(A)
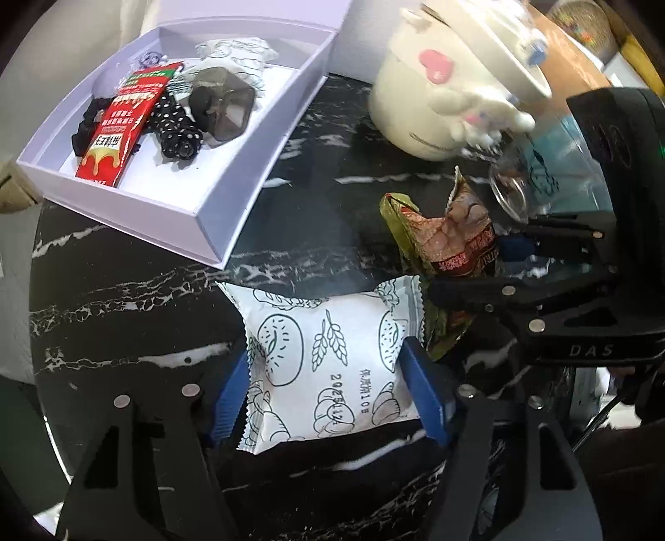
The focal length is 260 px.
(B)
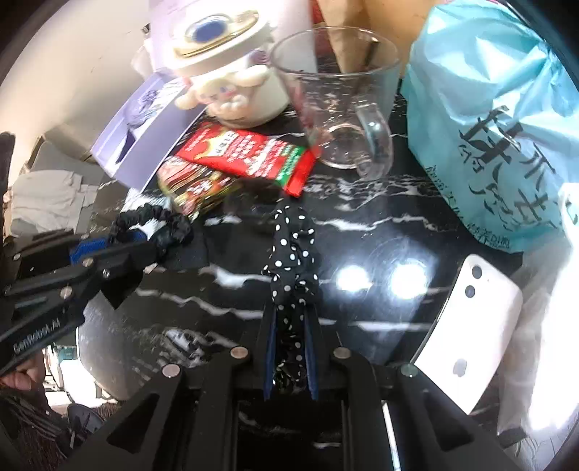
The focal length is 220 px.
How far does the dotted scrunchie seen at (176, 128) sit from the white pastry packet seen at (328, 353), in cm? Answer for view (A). 19.6 centimetres
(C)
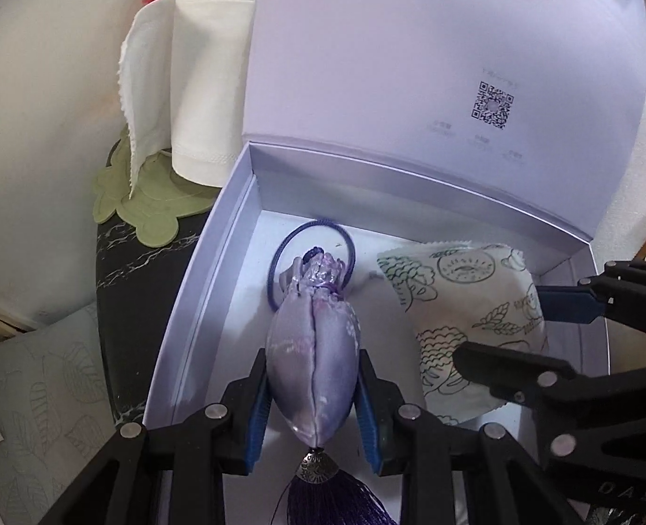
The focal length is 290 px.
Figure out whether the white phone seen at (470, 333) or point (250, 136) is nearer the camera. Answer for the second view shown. The white phone seen at (470, 333)
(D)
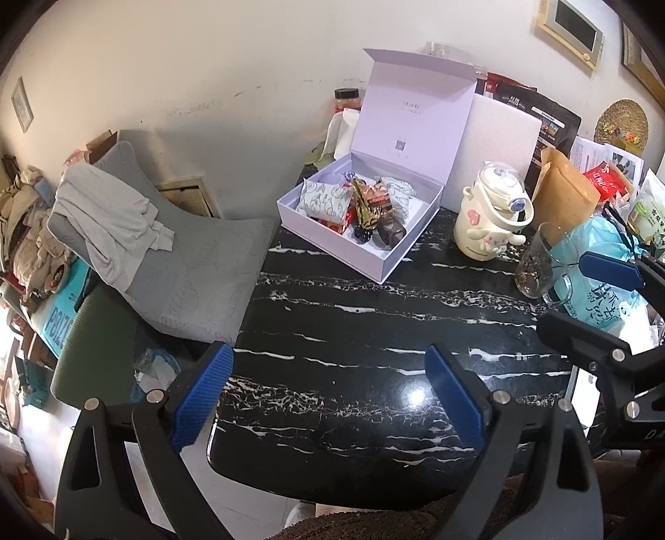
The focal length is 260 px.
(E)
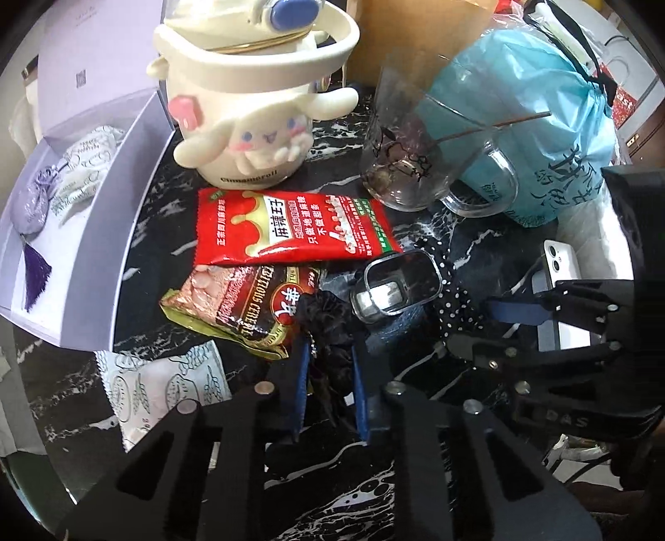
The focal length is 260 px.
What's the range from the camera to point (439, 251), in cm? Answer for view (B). 15.9 centimetres
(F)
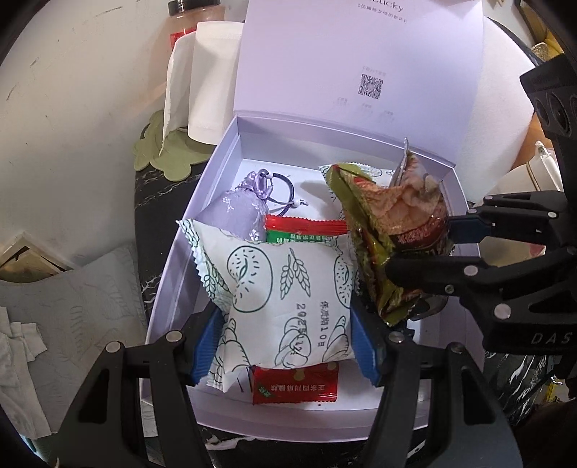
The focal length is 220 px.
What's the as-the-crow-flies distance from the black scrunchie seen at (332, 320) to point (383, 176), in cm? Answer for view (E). 11.1 centimetres
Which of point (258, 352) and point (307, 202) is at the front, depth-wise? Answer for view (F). Point (258, 352)
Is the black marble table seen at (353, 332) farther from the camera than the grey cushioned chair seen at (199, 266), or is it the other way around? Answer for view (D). The grey cushioned chair
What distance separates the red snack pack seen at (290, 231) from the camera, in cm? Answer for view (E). 15.7 centimetres
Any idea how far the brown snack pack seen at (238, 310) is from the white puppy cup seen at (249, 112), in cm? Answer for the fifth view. 10.7 centimetres
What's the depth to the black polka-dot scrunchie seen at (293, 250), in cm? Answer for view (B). 12.6 centimetres
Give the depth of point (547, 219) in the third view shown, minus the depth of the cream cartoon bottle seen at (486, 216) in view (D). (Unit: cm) -20.6 centimetres
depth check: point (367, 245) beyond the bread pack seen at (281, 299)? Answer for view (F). Yes
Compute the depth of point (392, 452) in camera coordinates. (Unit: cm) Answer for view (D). 27.6 centimetres
